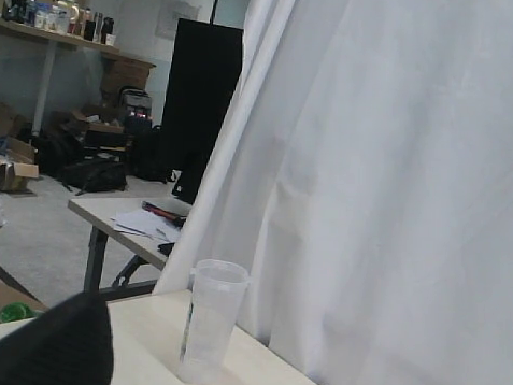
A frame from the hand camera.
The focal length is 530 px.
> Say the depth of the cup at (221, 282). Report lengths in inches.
30.9 in
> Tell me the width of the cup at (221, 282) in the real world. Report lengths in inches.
2.8 in
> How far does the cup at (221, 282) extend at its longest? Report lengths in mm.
186 mm
